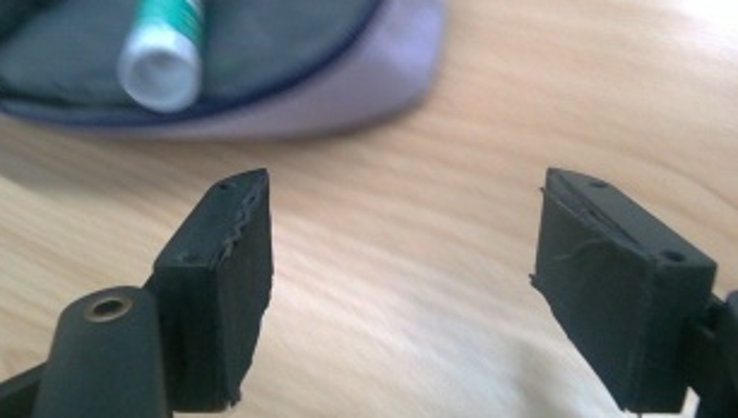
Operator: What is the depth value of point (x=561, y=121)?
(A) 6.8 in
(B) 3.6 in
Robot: (A)
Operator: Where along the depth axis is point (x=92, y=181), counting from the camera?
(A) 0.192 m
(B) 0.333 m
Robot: (A)
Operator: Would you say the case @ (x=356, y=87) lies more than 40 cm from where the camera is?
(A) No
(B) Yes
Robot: (A)
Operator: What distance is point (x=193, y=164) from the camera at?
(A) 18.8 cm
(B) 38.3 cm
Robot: (A)
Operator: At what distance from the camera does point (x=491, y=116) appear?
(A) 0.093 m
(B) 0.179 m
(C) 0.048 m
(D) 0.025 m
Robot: (B)
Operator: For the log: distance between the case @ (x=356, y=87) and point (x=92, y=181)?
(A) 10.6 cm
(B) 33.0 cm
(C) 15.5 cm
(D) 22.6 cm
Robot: (A)
